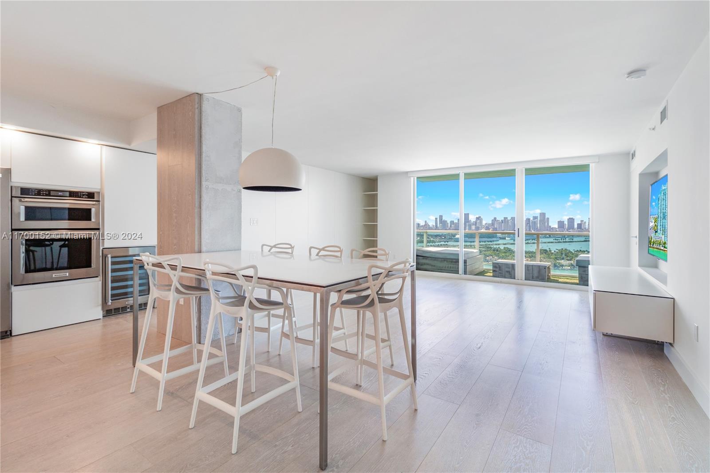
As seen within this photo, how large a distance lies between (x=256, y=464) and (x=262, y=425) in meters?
0.33

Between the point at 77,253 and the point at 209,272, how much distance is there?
3.05m

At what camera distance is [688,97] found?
250 centimetres

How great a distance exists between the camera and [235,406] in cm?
201

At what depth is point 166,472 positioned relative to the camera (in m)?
1.55

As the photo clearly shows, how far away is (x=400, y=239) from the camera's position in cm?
805

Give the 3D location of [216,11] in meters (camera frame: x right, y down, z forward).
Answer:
(-0.81, -1.31, 1.99)

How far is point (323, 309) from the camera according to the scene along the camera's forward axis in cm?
163

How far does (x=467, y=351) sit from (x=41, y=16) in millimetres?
3857

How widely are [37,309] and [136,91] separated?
251 centimetres

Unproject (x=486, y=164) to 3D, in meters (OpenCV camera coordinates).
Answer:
(2.60, -1.43, 6.74)

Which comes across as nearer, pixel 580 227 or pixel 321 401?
pixel 321 401

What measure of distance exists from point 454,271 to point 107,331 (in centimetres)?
613

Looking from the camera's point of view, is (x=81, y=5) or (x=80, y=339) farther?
(x=80, y=339)

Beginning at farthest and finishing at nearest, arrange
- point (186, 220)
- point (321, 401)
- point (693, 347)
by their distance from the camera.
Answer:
point (186, 220), point (693, 347), point (321, 401)

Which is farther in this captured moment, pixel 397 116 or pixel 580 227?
pixel 580 227

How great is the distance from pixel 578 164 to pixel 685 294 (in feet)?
13.7

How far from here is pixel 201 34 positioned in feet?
7.30

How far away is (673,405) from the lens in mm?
2154

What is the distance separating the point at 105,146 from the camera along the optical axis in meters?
4.06

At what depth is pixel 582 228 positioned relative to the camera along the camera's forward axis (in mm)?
6152

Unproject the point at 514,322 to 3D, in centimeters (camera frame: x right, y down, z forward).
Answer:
(185, 100, 396)

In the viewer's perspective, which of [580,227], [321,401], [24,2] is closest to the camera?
[321,401]
